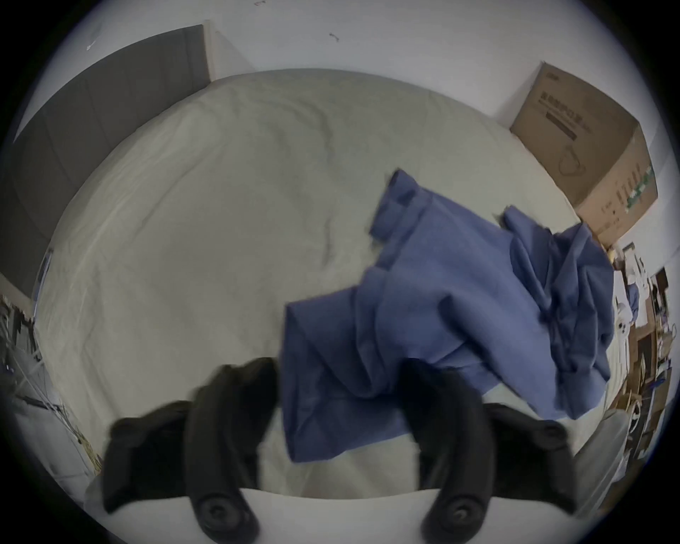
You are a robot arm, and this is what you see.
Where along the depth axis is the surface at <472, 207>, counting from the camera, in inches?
7.4 inches

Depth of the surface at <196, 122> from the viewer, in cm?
24.8 centimeters

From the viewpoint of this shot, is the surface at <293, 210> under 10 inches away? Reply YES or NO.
YES

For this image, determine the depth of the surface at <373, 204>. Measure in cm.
16.7 centimeters

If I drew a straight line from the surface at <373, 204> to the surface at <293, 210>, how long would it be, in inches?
2.7 inches

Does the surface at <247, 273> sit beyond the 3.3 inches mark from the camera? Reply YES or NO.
YES

